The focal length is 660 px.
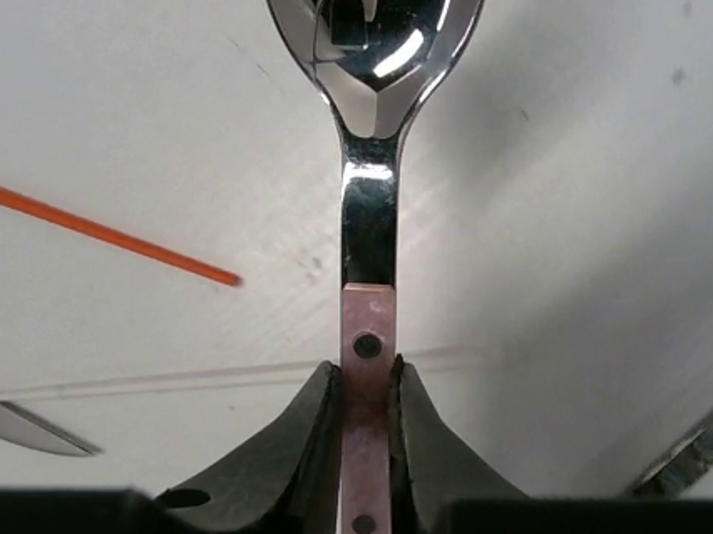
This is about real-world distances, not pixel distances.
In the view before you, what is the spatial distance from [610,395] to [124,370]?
0.19m

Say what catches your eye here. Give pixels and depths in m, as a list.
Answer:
- shiny silver spoon [372, 14]: 0.118 m

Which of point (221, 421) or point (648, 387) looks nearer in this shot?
point (648, 387)

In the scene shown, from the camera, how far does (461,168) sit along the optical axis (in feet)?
0.77

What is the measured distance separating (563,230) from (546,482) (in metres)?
0.09

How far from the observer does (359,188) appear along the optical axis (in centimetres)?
12.9

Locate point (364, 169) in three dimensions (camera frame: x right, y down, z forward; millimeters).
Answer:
(2, -18, 128)

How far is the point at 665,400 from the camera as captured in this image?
0.728ft

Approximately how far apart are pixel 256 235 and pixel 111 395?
0.09m

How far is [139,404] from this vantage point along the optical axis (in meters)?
0.27

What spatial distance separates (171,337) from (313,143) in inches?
3.71

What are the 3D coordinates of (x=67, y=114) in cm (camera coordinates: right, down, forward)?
(-11.2, -5.9, 26.6)

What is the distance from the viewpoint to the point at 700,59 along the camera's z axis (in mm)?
215

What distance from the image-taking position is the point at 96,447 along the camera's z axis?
27.2 centimetres

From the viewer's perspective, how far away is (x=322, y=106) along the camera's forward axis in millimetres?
244

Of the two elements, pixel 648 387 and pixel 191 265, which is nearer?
pixel 648 387

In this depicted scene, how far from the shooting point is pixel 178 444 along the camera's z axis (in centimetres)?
26.4

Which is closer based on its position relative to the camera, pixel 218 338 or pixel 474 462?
pixel 474 462
